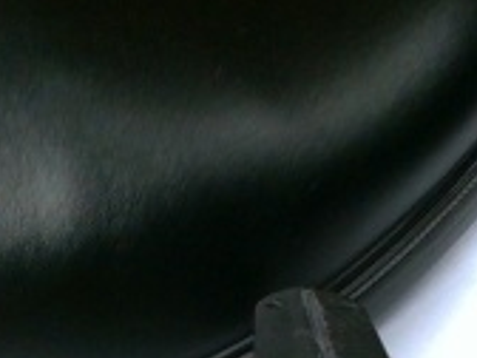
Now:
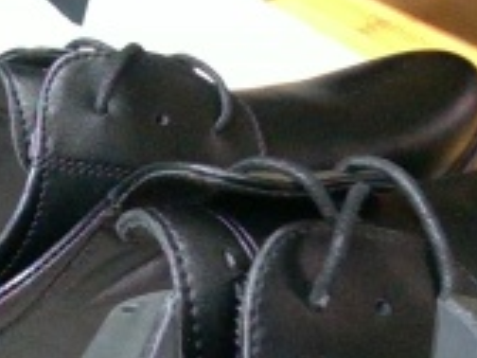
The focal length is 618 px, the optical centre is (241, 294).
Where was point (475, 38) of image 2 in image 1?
out of view
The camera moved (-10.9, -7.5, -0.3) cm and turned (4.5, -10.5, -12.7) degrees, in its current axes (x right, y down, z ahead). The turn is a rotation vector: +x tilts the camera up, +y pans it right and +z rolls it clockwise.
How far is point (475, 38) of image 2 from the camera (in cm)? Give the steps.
In image 1: out of view, so can't triangulate
Depth by eye ≈ 33.8 cm
